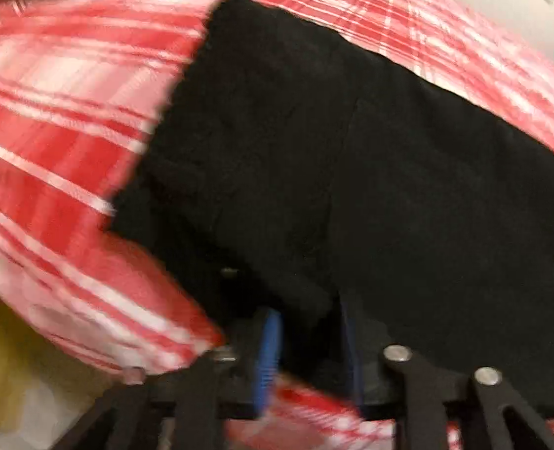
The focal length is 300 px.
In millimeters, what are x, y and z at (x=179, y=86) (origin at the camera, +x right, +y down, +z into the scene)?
(-47, -64, 127)

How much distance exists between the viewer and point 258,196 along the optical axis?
0.121 metres

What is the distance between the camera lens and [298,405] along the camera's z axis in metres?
0.112

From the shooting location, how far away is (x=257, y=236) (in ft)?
0.382

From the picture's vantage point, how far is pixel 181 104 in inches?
4.84

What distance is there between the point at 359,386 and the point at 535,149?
0.207 m

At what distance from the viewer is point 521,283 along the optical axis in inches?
5.24

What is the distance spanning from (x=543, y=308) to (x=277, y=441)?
17.2cm

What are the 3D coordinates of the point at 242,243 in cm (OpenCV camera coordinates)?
(-1.3, 0.7, 11.4)

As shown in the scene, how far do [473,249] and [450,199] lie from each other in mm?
30

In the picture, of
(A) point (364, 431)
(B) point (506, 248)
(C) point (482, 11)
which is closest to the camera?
(A) point (364, 431)

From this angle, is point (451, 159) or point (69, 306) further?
point (451, 159)

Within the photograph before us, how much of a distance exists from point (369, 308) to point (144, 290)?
3.78 inches

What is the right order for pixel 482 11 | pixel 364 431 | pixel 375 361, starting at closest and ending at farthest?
pixel 375 361 < pixel 364 431 < pixel 482 11

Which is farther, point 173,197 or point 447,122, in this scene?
point 447,122

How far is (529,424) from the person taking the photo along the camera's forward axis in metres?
0.039

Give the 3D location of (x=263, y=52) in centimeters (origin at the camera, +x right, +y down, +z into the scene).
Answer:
(-0.8, -8.4, 13.2)

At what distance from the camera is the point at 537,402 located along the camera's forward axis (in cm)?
10.1

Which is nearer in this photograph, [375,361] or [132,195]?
[375,361]

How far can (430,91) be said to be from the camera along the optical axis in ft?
0.519

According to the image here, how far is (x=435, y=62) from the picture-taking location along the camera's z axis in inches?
10.63

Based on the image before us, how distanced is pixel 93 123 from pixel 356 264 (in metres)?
0.169

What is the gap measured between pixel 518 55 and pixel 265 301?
2.965ft
